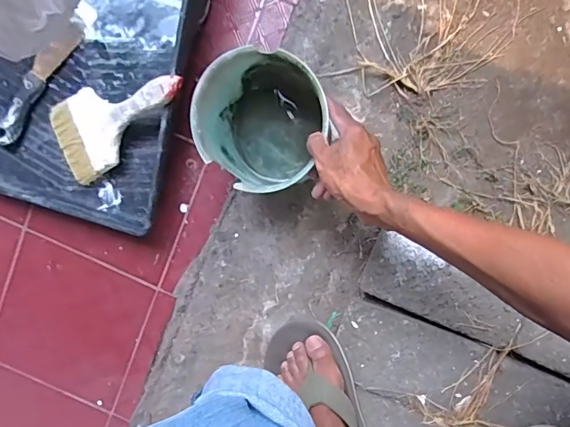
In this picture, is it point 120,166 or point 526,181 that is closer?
point 526,181

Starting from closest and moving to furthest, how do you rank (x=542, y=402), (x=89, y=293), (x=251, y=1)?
1. (x=542, y=402)
2. (x=251, y=1)
3. (x=89, y=293)

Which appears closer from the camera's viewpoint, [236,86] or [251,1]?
[236,86]

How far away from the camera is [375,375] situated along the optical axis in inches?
21.92

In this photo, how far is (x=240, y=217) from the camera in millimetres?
636

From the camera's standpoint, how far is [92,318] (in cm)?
70.0

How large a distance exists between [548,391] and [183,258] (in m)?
0.516

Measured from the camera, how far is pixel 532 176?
55.2 cm

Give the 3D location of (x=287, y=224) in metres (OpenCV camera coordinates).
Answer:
(0.007, 0.019, 0.620)

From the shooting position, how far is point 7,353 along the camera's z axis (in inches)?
28.34

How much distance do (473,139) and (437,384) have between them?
12.64 inches

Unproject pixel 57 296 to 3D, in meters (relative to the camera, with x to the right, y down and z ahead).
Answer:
(-0.316, 0.125, 0.700)

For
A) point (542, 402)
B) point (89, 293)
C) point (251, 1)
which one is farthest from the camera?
point (89, 293)

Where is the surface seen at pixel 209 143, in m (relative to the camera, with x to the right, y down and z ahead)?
(-0.074, -0.070, 0.525)

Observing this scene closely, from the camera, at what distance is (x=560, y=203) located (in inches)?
21.31

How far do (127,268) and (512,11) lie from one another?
601 millimetres

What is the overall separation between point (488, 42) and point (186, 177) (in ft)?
1.388

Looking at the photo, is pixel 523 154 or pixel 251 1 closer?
pixel 523 154

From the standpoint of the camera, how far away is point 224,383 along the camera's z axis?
34.8 centimetres

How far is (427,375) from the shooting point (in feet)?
1.781

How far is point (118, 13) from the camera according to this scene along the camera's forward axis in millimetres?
648

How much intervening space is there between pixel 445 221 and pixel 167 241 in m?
0.416

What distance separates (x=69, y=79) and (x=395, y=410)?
593mm
